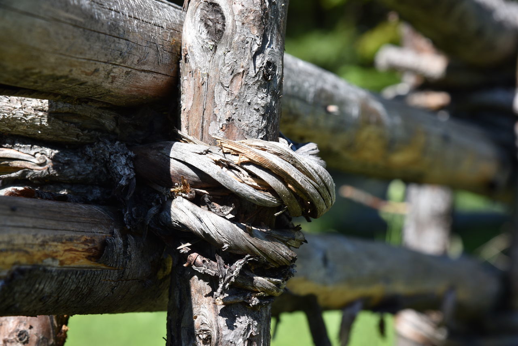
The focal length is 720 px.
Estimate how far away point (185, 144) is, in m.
0.49
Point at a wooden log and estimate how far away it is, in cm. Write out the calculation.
Pixel: (386, 134)
Edges: (284, 97), (509, 178)
Size in pixels = √((509 − 284)² + (178 − 97)²) = 239 px
Physical size ≈ 26.0 cm
Distance from the camera = focal length × physical size / size in pixels = 720 × 26.0 / 239 = 78.3 cm
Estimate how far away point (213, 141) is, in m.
0.49
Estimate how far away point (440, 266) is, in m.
0.89
